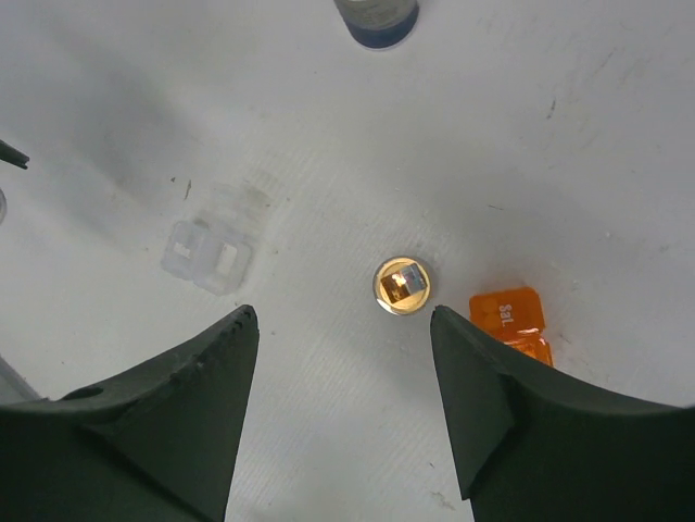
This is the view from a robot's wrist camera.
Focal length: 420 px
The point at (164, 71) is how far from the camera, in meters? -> Around 0.338m
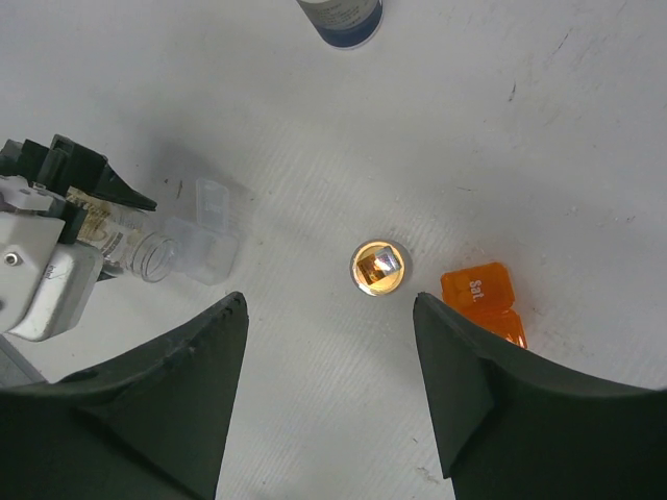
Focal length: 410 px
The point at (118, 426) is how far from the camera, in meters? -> Around 0.060m
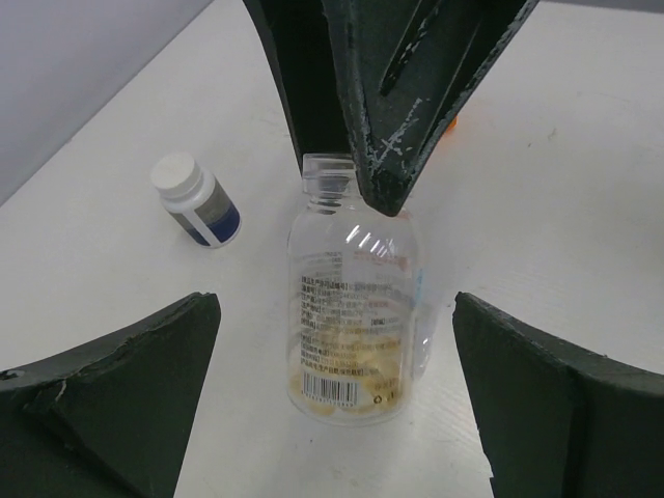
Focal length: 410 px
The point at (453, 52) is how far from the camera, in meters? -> Around 0.119m
